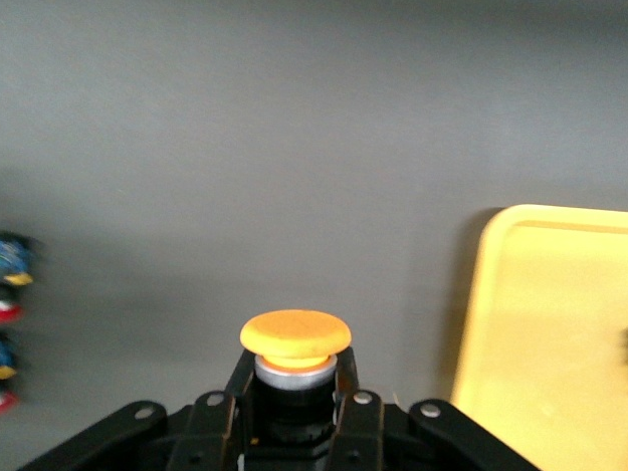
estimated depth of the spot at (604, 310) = 0.385 m
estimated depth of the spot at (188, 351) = 0.393 m
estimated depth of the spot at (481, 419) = 0.406 m
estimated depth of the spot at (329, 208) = 0.367 m
